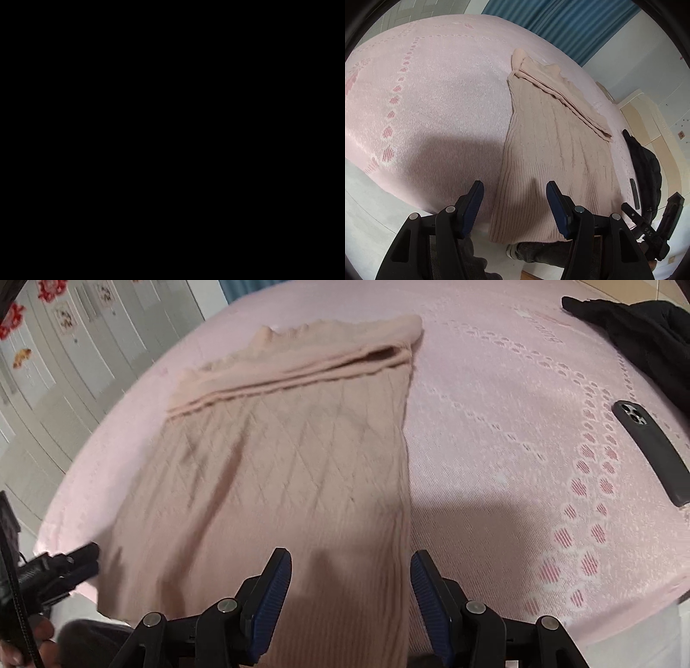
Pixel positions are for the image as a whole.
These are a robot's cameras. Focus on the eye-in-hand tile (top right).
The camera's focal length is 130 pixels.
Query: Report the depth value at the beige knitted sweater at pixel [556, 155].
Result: 0.19 metres.
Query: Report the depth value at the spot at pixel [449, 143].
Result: 0.13 metres.
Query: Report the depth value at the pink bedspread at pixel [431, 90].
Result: 0.14 metres.
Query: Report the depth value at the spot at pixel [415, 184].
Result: 0.09 metres.
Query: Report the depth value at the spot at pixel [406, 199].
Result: 0.09 metres.
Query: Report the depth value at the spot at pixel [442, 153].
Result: 0.12 metres.
